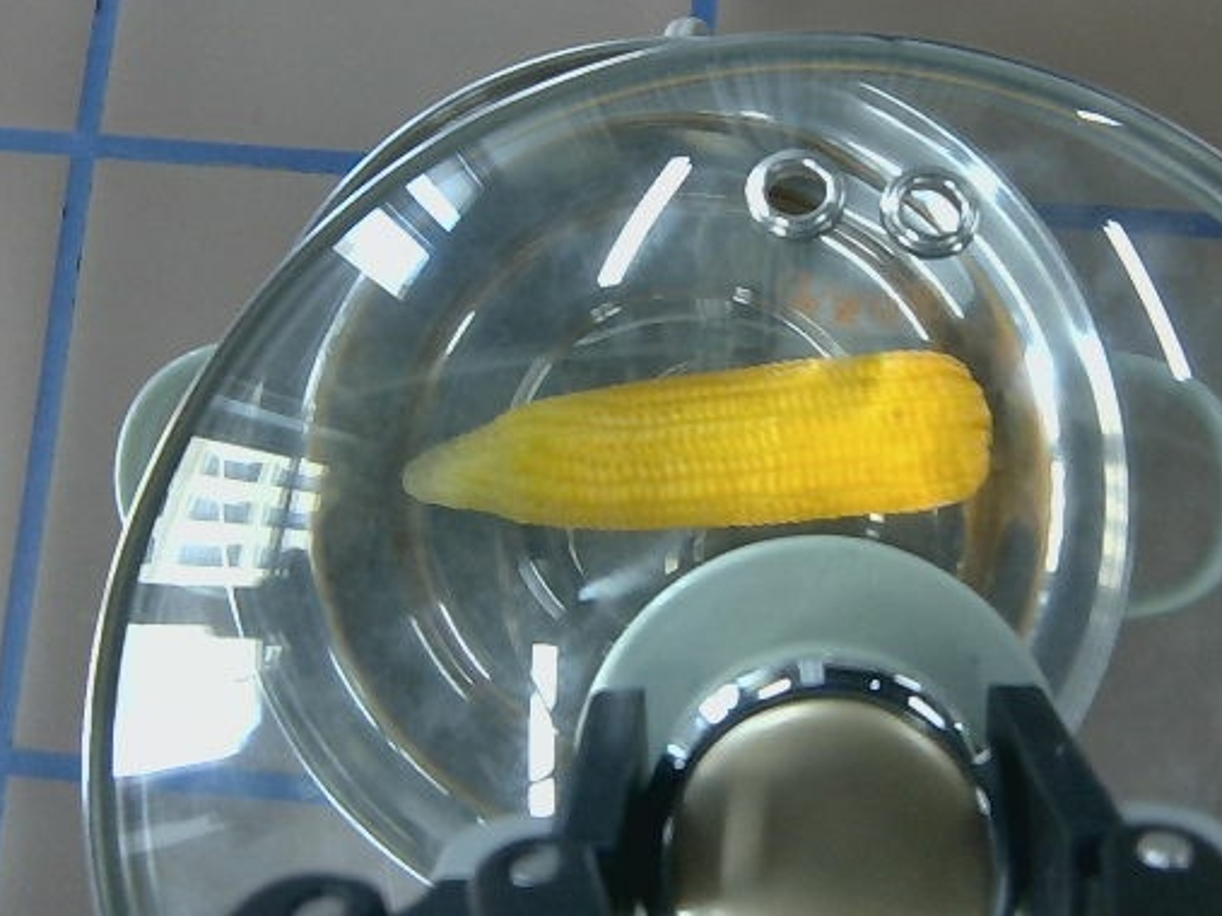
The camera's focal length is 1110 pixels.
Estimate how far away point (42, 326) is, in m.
0.439
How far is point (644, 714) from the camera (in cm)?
15.1
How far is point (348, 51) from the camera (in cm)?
44.9
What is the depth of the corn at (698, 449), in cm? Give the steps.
Real size ≈ 13.6 cm
Edge pixels: (403, 477), (988, 423)
Apparent size = √((988 - 403)² + (477 - 423)²) = 587 px
Distance = focal length · real size / apparent size = 1110 · 13.6 / 587 = 25.7 cm
